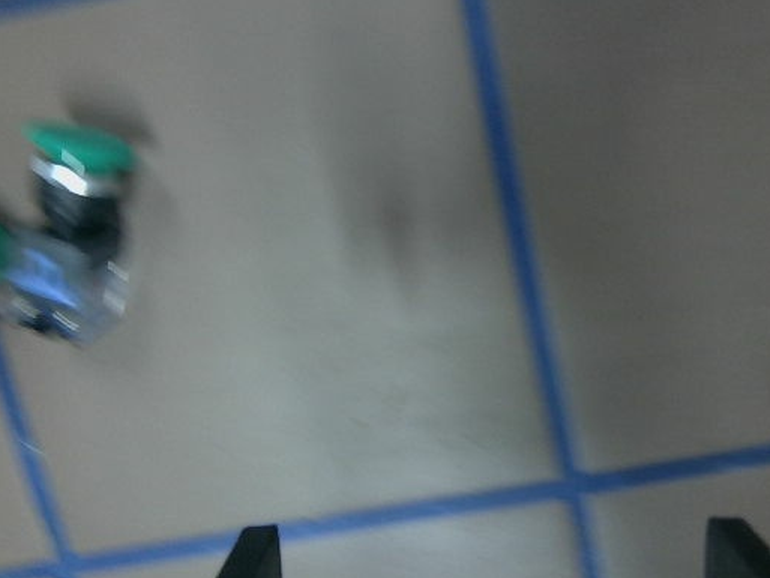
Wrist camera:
In the wrist view, how should the gripper be shifted to sit in line with the green button @ (x=90, y=150)?
1: right by 0.16 m, up by 0.10 m 2: left by 0.16 m, up by 0.10 m 3: right by 0.16 m, down by 0.10 m 4: left by 0.16 m, down by 0.10 m
-> 2
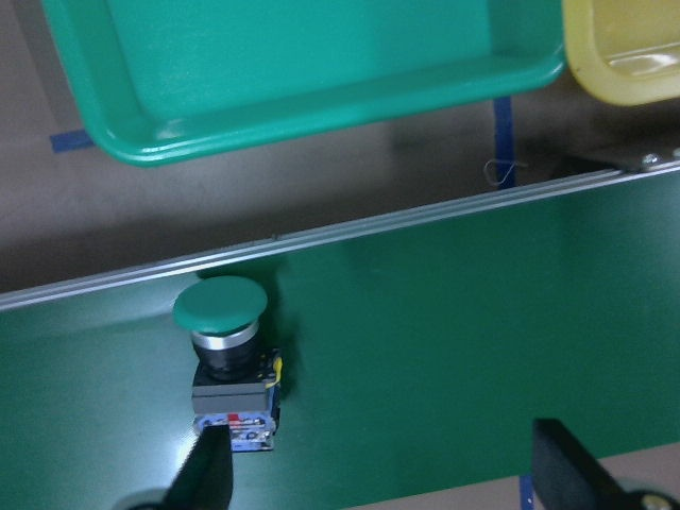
In the wrist view, how should the gripper be shifted to sit in line with the green button?
1: left by 0.06 m, down by 0.03 m 2: right by 0.06 m, up by 0.03 m 3: left by 0.06 m, up by 0.03 m 4: right by 0.06 m, down by 0.03 m
-> 3
